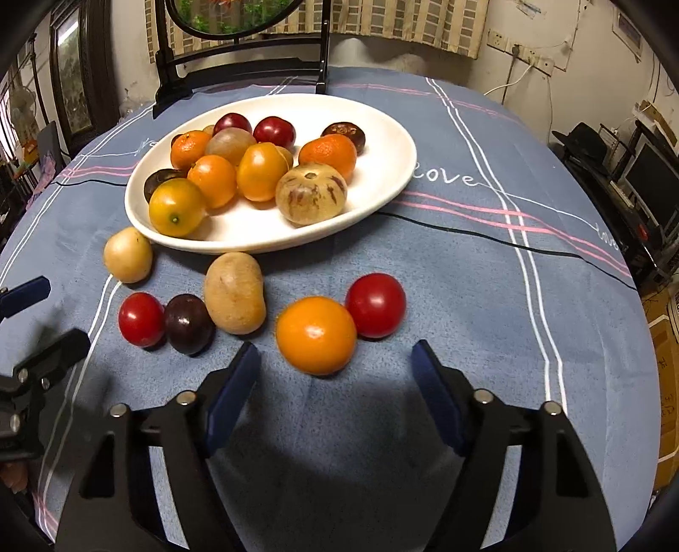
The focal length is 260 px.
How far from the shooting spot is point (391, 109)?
311 mm

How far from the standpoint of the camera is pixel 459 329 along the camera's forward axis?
13.5 cm

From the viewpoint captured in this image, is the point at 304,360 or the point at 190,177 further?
the point at 190,177

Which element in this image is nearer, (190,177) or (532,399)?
(532,399)

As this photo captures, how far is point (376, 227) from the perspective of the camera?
6.92 inches

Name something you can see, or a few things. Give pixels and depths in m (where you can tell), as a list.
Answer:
- red tomato [141,319]: 0.110 m
- white oval plate [382,187]
- orange fruit [316,336]: 0.102 m
- dark plum [189,324]: 0.112 m

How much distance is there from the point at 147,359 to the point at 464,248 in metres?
0.218

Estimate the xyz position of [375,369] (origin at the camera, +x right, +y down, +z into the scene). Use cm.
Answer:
(2.0, 4.6, 12.3)

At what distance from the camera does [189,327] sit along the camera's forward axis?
4.39 inches

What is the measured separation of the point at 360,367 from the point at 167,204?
13.9 cm

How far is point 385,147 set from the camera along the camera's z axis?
21.6 cm

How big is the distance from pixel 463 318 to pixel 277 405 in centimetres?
11.2

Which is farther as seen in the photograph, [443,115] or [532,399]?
[443,115]

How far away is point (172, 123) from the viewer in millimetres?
298

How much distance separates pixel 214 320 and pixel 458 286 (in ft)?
0.462

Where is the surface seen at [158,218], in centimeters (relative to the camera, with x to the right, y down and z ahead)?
(-10.5, -3.5, 12.6)

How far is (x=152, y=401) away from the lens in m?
0.104

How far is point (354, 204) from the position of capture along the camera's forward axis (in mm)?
183
